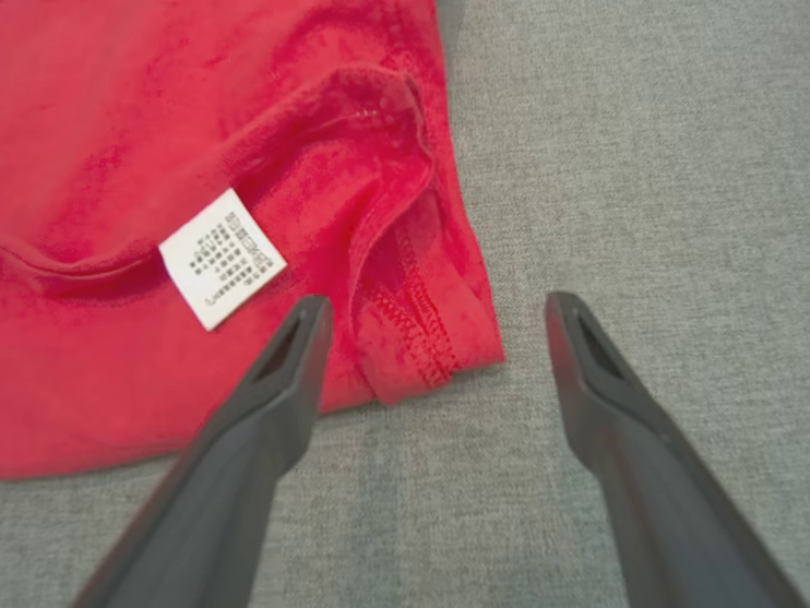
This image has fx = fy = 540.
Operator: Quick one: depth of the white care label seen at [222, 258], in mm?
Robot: 141 mm
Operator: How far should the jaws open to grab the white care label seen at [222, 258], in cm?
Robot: 2.7 cm
